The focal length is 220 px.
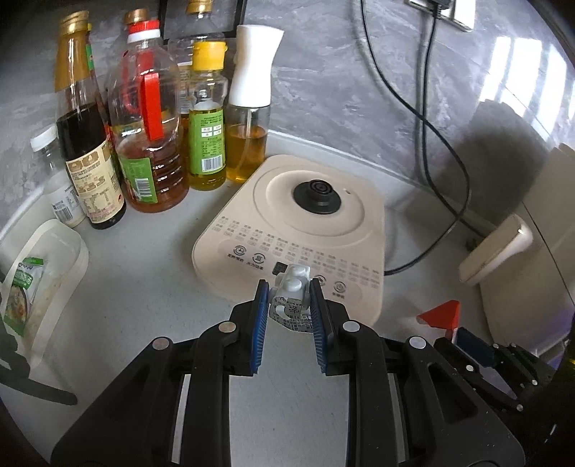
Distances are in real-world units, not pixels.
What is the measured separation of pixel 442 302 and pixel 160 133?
359mm

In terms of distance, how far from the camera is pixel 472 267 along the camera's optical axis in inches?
7.64

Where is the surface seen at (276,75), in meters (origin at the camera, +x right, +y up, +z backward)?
(-0.014, 0.213, -0.251)

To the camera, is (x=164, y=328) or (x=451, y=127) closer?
(x=164, y=328)

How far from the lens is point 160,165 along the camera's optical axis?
0.648ft

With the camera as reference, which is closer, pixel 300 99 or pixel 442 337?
pixel 442 337

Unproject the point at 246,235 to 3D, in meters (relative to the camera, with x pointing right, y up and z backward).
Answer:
(-0.036, -0.005, -0.198)

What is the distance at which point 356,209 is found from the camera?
251 millimetres

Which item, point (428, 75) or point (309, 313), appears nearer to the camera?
point (309, 313)

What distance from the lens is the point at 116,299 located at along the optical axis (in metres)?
0.153

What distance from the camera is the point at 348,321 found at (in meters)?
0.080

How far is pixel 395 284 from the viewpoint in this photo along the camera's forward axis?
219mm

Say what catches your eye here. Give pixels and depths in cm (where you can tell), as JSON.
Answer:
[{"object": "white tray", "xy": [68, 252]}, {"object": "crumpled silver pill blister pack", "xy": [292, 298], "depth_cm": 10.9}, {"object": "green packet", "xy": [23, 287]}]

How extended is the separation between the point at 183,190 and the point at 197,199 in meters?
0.022

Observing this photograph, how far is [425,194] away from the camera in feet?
0.924

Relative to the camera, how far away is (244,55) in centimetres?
17.9

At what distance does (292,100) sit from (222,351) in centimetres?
30.4

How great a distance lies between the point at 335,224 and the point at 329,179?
8.5cm
